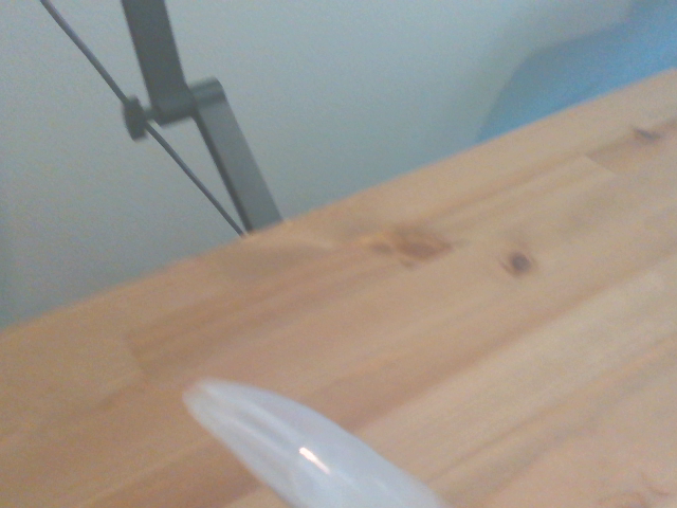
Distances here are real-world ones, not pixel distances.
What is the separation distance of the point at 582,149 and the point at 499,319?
210mm

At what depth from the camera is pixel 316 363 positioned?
0.352 meters

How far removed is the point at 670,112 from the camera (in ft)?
1.834

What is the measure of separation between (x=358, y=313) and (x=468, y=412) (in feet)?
0.284

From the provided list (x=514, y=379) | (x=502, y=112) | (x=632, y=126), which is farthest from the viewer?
(x=502, y=112)

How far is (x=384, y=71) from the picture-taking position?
90.8cm

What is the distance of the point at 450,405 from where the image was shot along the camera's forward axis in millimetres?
334

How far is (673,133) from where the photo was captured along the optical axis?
533mm

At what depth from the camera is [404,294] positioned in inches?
15.42

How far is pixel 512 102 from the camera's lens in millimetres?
1073

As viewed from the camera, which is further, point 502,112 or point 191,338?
point 502,112

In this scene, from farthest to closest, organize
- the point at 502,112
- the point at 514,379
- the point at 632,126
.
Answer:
the point at 502,112
the point at 632,126
the point at 514,379

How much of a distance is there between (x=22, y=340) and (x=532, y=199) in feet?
1.140

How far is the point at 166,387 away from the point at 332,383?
89 millimetres

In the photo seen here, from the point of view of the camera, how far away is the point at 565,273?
0.406 meters

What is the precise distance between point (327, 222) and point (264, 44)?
0.416 meters

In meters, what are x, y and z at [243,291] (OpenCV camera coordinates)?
(-0.057, 0.019, 0.396)

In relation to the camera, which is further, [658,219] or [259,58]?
[259,58]

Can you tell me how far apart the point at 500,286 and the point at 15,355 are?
0.939 ft

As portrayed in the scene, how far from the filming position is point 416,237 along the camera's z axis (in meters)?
0.433

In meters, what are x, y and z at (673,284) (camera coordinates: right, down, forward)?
(0.209, 0.014, 0.401)

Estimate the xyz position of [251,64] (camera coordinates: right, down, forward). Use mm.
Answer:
(-103, -243, 788)
